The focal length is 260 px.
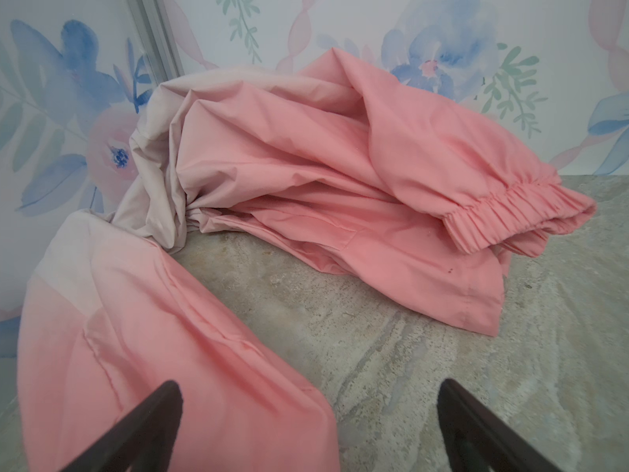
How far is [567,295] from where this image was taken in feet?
0.772

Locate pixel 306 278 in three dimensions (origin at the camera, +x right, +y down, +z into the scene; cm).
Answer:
(-0.9, 4.1, 27.0)

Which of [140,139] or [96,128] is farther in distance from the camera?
[96,128]

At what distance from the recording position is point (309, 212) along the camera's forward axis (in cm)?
25.9

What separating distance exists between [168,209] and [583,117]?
1.862ft

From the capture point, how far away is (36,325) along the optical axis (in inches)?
7.61

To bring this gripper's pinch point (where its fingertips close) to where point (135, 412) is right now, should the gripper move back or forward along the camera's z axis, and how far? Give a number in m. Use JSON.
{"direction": "back", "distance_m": 0.018}

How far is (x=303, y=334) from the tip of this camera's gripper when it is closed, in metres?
0.133

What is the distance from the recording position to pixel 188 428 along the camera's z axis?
12.2 centimetres

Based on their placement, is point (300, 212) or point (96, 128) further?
point (96, 128)

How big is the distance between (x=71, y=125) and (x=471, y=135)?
393mm

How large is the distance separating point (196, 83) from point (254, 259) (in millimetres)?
173

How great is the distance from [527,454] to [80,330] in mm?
244

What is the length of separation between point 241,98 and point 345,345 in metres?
0.218

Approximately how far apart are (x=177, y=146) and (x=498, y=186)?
287mm

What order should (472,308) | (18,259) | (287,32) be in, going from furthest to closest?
(287,32), (18,259), (472,308)

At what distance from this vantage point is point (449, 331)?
215mm

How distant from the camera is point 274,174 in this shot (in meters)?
0.222

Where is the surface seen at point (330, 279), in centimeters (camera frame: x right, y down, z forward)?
(1.6, 4.1, 26.8)

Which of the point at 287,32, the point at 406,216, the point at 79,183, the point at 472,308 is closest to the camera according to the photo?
the point at 472,308

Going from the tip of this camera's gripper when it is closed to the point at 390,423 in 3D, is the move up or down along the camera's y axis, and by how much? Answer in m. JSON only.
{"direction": "down", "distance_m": 0.060}

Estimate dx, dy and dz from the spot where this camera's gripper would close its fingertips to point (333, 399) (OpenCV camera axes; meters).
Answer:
(0.016, 0.054, 0.089)

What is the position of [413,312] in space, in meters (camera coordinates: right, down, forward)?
(0.086, 0.062, 0.230)

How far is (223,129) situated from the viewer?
0.250 meters

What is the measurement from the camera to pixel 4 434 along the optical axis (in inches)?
7.29

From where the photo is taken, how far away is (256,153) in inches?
9.55

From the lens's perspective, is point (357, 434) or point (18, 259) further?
point (18, 259)
